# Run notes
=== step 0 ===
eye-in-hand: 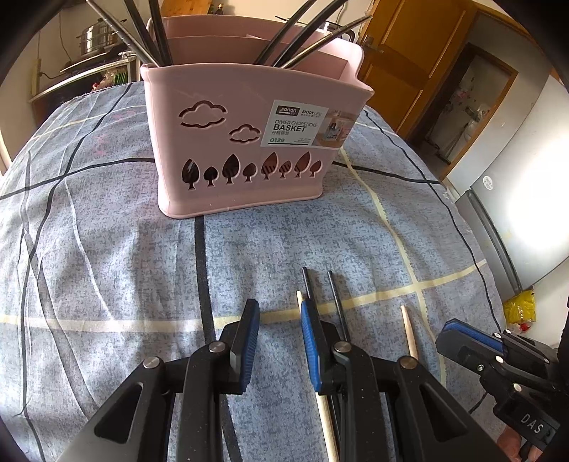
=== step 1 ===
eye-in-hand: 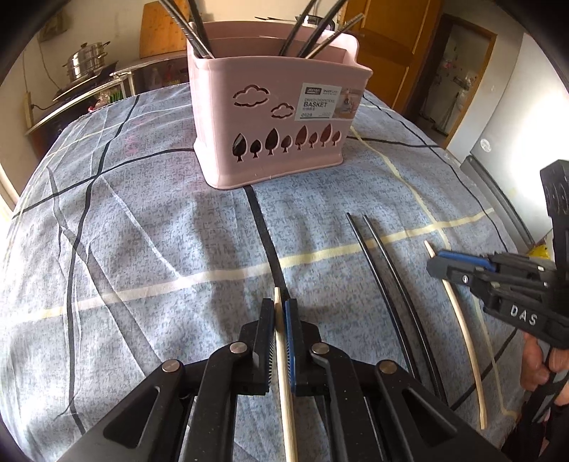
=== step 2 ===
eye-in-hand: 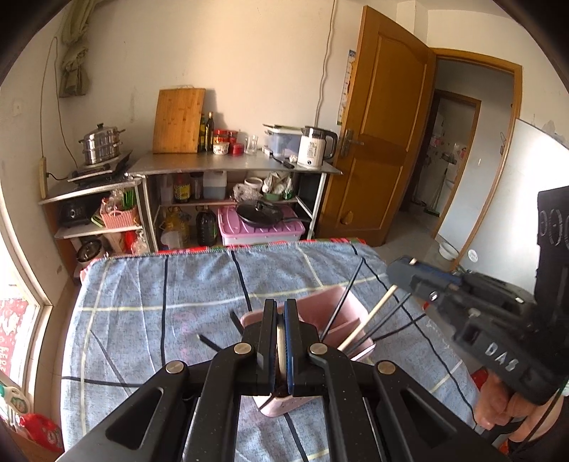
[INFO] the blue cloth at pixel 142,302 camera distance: 36 cm
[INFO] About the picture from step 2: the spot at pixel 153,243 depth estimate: 114 cm
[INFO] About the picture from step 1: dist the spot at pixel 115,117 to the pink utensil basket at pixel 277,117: 34 cm
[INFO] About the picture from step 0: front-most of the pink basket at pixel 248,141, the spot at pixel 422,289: the pink basket at pixel 248,141
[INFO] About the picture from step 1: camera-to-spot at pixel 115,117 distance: 25 cm
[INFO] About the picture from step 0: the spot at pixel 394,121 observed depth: 131 cm
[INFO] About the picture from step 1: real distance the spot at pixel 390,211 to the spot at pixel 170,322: 20 cm
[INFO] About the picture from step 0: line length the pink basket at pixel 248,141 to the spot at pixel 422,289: 19 cm
